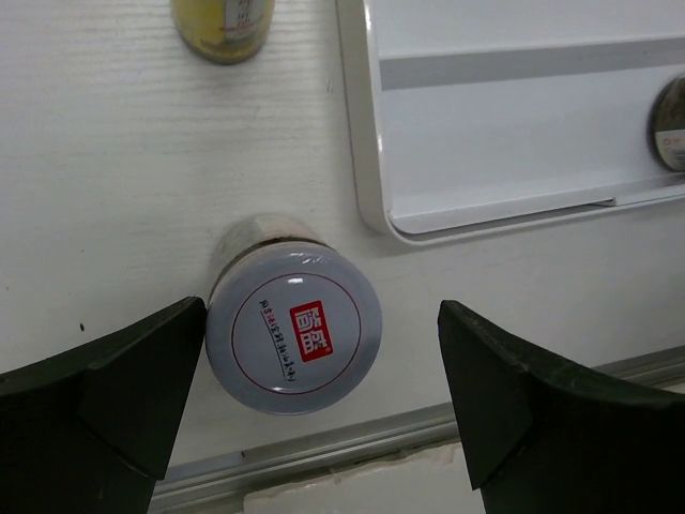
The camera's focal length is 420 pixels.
Does the squat jar at pixel column 293, row 327 sit beyond the 7 cm mark from the camera?
Answer: Yes.
Between the squat jar at pixel column 293, row 327 and the point at column 485, row 307, what's the distance?
Answer: About 17.5 cm apart.
From where the camera is, is the point at column 417, row 449 the more distant one compared to the point at column 456, row 53?
Answer: Yes.
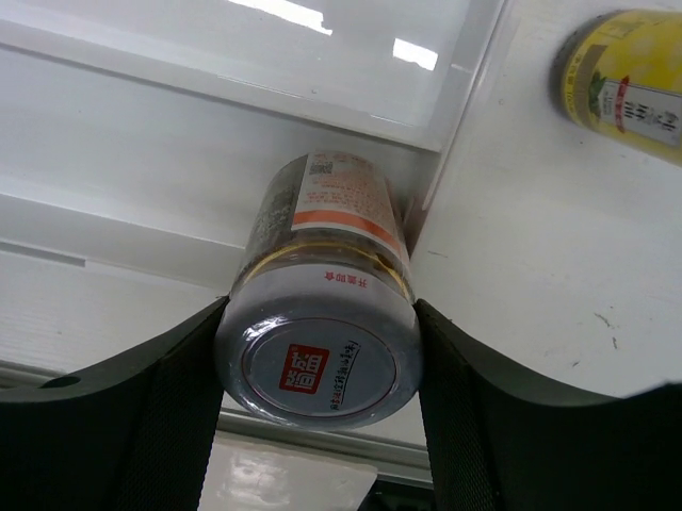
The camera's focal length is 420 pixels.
Does the held jar at pixel column 325, row 319 sit beyond the 20 cm mark from the camera?
Answer: No.
Between the point at column 51, row 197 and the held jar at pixel column 325, row 319, what's the distance?
Answer: About 17.7 cm apart.
From where the camera is, is the point at column 575, row 197 the more distant one compared to the point at column 485, row 328?
Answer: No.
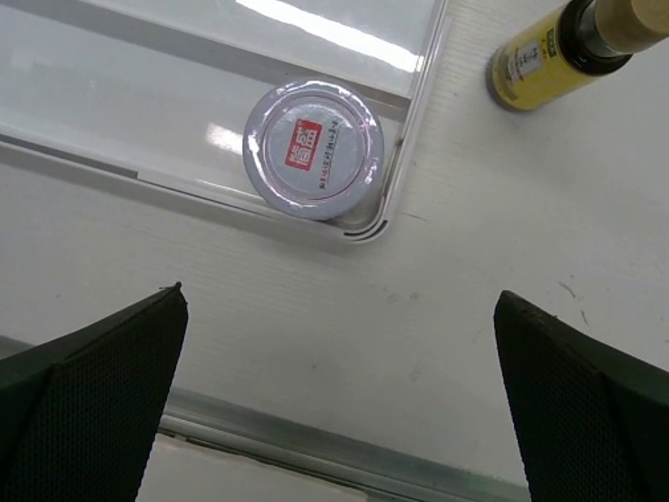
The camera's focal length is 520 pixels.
Does the metal rail at pixel column 334, row 448 sit beyond the 70 cm mark from the camera?
Answer: No.
Between the white tray at pixel column 97, row 65 and the point at column 615, row 465, what's the distance?
Answer: About 33.6 cm apart.
From where the camera is, is the point at column 639, row 44 the more distant one compared to the white tray at pixel column 97, row 65?
Answer: No.
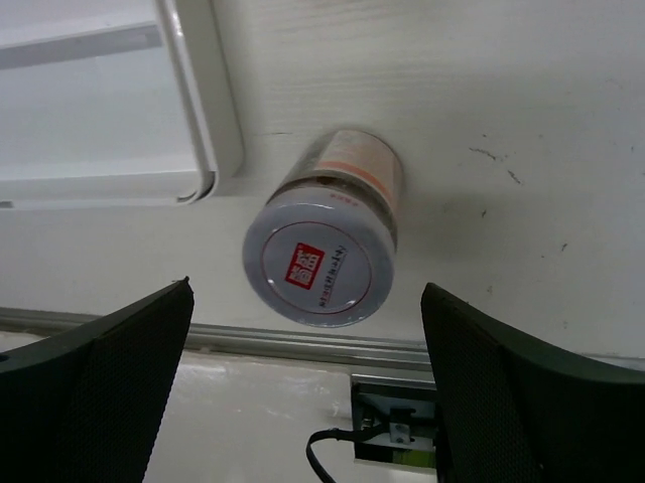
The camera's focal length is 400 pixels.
Does the squat jar at pixel column 323, row 247 sit beyond the 20 cm mark from the camera?
Answer: No.
Between the point at column 425, row 370 and the squat jar at pixel column 323, row 247, what's the distance?
Answer: About 20.6 cm apart.
From where the camera is, is the point at column 425, row 370 the more distant one compared to the point at column 279, row 48?
Answer: Yes.
